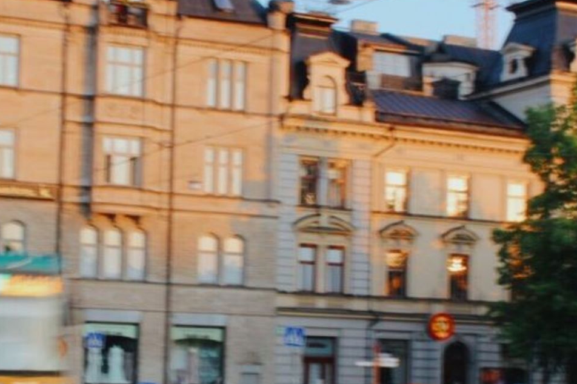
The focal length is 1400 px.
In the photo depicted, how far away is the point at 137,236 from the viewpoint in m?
53.2

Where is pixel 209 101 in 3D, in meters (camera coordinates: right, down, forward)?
(-3.08, -3.53, 54.37)

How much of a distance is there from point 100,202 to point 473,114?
59.8ft

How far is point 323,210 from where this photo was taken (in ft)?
185

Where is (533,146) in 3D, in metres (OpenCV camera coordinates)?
(8.87, -1.62, 51.57)

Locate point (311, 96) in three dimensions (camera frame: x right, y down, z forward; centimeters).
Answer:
(90, -385, 5647)

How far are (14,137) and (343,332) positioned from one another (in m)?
15.5

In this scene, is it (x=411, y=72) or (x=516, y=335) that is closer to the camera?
(x=516, y=335)

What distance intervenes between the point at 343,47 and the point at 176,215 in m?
12.8

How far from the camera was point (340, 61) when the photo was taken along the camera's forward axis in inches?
2228

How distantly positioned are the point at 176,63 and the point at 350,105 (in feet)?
25.5

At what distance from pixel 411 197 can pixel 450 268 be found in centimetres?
350

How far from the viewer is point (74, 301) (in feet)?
84.6

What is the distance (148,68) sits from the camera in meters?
53.1

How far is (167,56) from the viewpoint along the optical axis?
53.6 meters

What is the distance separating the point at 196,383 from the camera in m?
53.4

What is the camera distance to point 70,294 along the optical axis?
989 inches

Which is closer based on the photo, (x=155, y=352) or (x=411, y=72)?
(x=155, y=352)

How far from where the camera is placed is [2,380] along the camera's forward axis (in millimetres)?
22917

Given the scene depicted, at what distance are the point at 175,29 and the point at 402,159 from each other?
11114 millimetres
